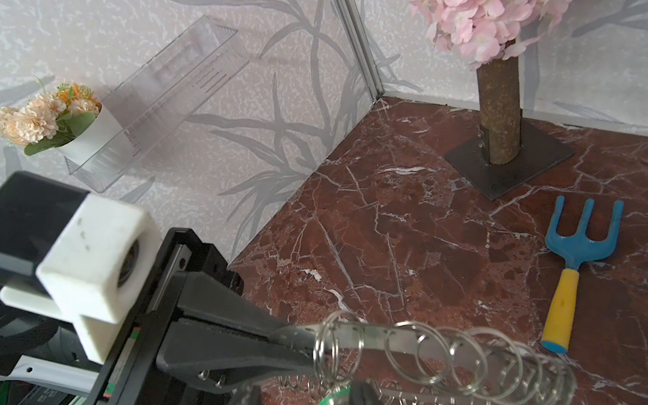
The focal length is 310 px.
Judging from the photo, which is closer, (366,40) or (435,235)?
(435,235)

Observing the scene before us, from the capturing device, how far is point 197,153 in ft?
2.248

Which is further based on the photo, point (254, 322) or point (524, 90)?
point (524, 90)

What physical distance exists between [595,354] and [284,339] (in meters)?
0.415

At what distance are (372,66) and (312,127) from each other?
0.225 m

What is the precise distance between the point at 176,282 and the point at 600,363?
0.465 meters

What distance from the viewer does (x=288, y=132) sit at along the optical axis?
2.645ft

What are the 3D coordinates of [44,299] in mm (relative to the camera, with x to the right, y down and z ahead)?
(-99, 32, 102)

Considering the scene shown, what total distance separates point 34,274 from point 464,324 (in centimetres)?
48.6

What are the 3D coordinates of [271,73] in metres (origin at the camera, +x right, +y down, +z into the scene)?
(-0.125, -0.279, 0.728)

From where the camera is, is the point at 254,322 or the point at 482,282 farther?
the point at 482,282

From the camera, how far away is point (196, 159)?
0.689 meters

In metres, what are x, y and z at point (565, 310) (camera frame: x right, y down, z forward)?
(0.292, 0.123, 0.394)

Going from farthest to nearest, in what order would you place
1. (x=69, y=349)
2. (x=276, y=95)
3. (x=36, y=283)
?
1. (x=276, y=95)
2. (x=69, y=349)
3. (x=36, y=283)

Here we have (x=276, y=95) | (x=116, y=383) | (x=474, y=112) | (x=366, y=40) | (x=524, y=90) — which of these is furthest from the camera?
(x=366, y=40)

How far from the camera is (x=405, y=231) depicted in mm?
585

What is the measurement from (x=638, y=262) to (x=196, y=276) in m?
0.525

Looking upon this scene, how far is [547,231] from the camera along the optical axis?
0.476 m

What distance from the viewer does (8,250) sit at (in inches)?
3.30

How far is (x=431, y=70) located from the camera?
753mm

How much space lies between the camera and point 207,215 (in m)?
0.748

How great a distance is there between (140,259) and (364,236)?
0.529m

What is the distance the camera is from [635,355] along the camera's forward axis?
362 mm
